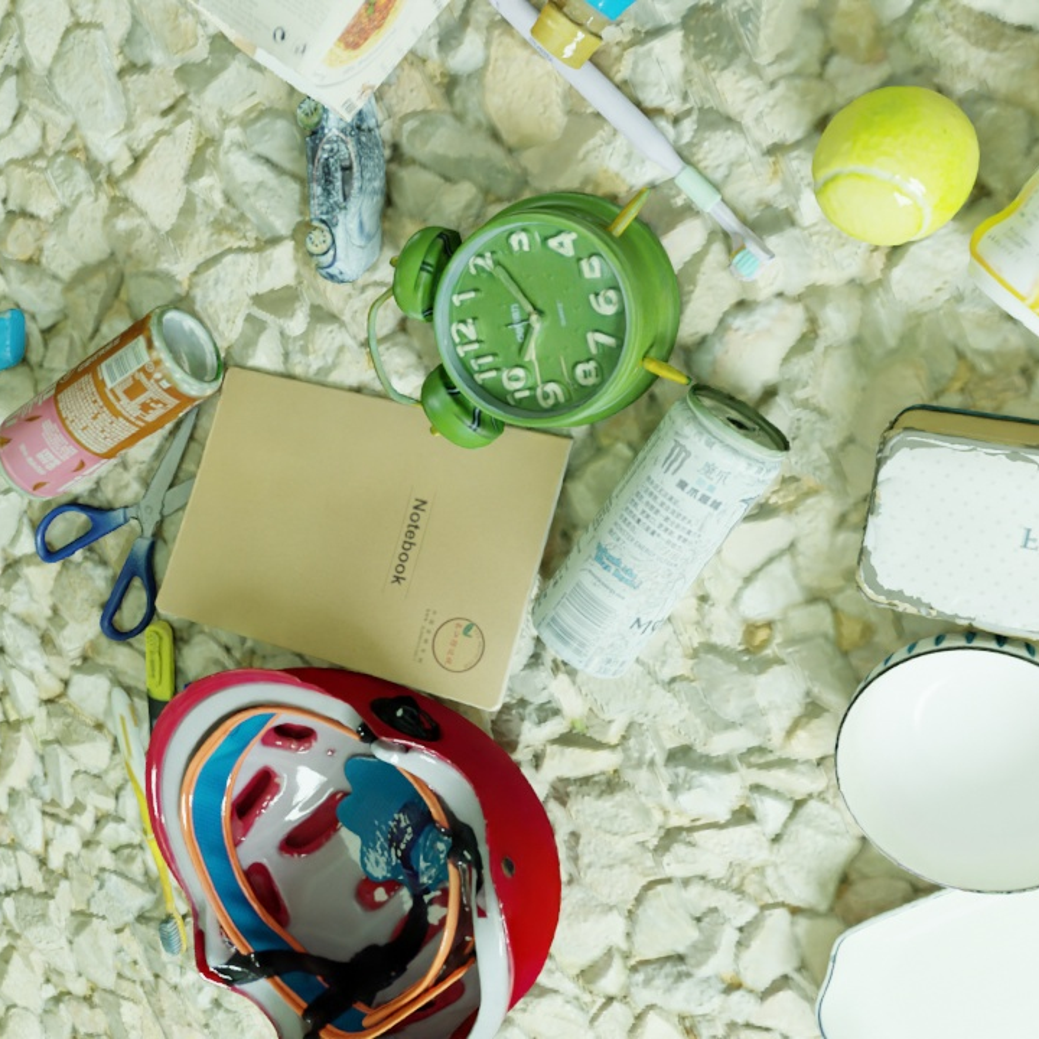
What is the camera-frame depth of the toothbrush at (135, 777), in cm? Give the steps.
Opposite edges: (121, 698), (179, 953)
True span across the line of sight: about 17.2 cm
Span in pixels = sqrt((179 - 121)^2 + (953 - 698)^2) = 262 px
Focal length: about 1320 px
Distance = focal length * true span / span in pixels = 1320 * 17.2 / 262 = 86.7 cm
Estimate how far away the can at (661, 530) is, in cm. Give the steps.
Opposite edges: (747, 404), (566, 664)
True span across the line of sight: about 15.5 cm
Span in pixels = sqrt((747 - 566)^2 + (664 - 404)^2) = 317 px
Distance = focal length * true span / span in pixels = 1320 * 15.5 / 317 = 64.5 cm
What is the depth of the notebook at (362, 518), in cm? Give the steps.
Opposite edges: (193, 483), (536, 578)
True span across the line of sight: about 19.3 cm
Span in pixels = sqrt((536 - 193)^2 + (578 - 483)^2) = 356 px
Distance = focal length * true span / span in pixels = 1320 * 19.3 / 356 = 71.6 cm
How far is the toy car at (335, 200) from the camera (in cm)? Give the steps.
Opposite edges: (321, 104), (333, 282)
True span across the line of sight: about 9.2 cm
Span in pixels = sqrt((333 - 321)^2 + (282 - 104)^2) = 178 px
Distance = focal length * true span / span in pixels = 1320 * 9.2 / 178 = 68.2 cm
